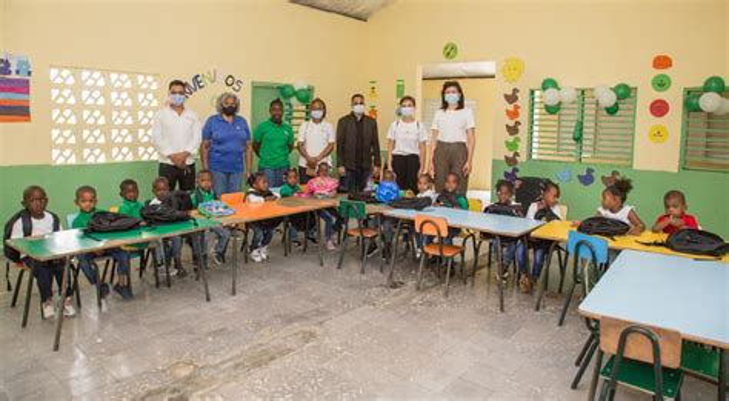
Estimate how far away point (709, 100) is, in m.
6.301
